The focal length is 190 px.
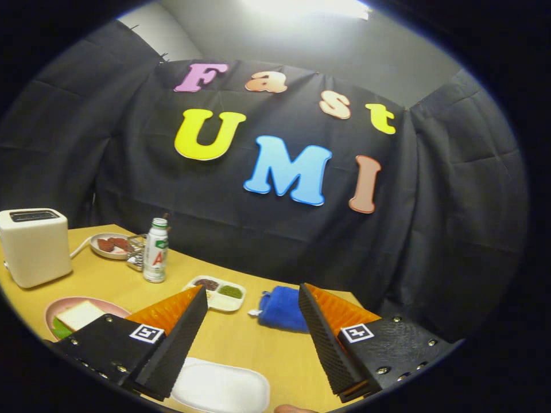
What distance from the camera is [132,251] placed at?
1.379 feet

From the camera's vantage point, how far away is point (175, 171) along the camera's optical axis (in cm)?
71.8

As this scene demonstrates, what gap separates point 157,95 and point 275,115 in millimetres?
688

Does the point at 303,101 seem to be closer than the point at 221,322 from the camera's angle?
No

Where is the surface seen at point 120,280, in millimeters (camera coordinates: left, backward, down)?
(399, -326, 219)

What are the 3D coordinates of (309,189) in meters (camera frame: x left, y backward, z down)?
(-0.138, -0.743, -0.078)

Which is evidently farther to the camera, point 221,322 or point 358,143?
point 358,143

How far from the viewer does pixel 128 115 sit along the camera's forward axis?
0.685m

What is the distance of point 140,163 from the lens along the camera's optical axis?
0.699 meters

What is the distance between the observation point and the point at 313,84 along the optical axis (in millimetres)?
761

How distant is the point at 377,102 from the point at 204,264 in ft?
4.072

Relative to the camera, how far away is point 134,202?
27.41 inches

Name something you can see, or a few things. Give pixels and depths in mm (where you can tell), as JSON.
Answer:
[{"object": "cream toaster", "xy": [34, 246]}, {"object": "white two-part dish", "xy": [222, 293], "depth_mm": 432}, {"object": "flat white tray", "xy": [223, 387]}, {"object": "pink plate", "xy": [55, 307]}, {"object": "white bottle", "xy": [155, 249], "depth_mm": 390}, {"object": "yellow table", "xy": [252, 343], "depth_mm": 284}]

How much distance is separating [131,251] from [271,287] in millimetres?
465

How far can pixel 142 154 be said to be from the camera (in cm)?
70.0

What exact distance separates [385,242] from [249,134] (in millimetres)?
812

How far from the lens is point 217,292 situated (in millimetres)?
432
